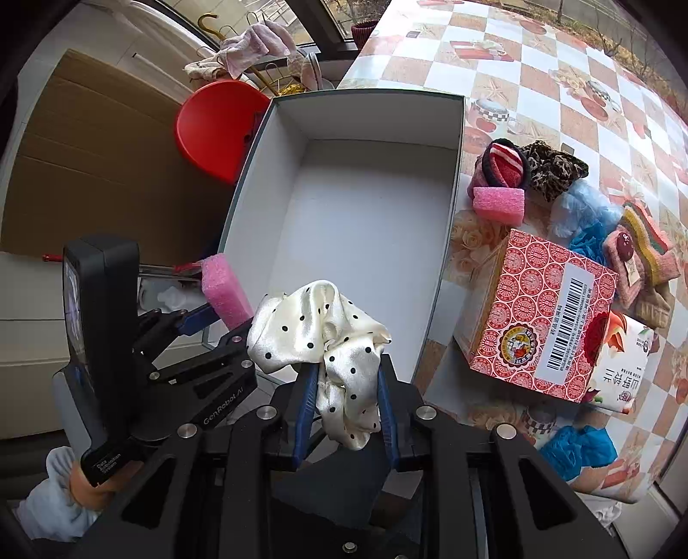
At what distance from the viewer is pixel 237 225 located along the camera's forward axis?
0.261 metres

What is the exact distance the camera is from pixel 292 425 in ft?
0.243

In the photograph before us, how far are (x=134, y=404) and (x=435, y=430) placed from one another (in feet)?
0.423

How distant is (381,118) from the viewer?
240 millimetres

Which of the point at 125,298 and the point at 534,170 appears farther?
the point at 534,170

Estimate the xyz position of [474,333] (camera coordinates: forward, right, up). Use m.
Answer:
(0.143, 0.076, -0.023)

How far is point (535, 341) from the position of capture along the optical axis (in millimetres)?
109

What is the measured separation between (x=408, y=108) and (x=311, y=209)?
0.170 meters

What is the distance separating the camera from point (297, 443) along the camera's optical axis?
0.227 ft

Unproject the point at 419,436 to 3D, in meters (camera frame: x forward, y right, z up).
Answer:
(0.070, 0.022, -0.043)

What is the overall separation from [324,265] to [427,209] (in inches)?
5.30

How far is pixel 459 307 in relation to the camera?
0.859 ft

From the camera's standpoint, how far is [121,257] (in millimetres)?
73

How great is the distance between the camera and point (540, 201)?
9.03 inches

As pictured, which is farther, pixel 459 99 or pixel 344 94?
pixel 344 94

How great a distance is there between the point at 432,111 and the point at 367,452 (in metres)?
0.502

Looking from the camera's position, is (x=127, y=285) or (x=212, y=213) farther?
(x=212, y=213)
